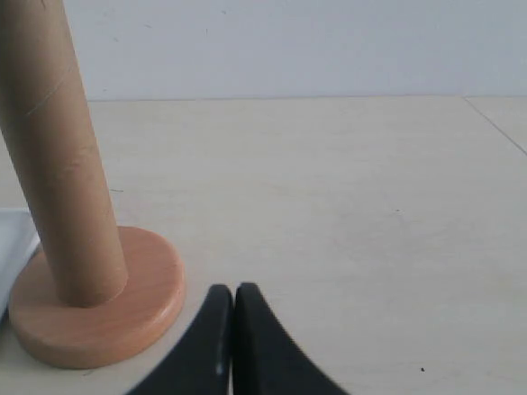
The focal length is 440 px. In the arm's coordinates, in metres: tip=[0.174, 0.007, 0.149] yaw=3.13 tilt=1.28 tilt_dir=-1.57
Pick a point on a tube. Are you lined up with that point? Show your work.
Tube: pixel (49, 144)
Going straight down, the gripper lands: below the picture
Gap right in the picture ≈ -0.099 m
Gap up in the picture ≈ 0.130 m
Picture right, in the arm's axes = (cos(yaw), sin(yaw)) = (cos(3.13), sin(3.13)) = (-1.000, 0.012)
Picture up, in the arm's axes = (-sin(yaw), cos(yaw)) = (-0.012, -1.000)
Move = gap right · picture right + gap up · picture up = -0.099 · (-1.000, 0.012) + 0.130 · (-0.012, -1.000) = (0.097, -0.131) m
New position = tip + move = (0.174, 0.007) + (0.097, -0.131) = (0.271, -0.124) m
Length of the move = √(0.097² + (-0.131)²) = 0.163 m
Lined up (within 0.02 m)? 0.163 ≥ 0.02, so no
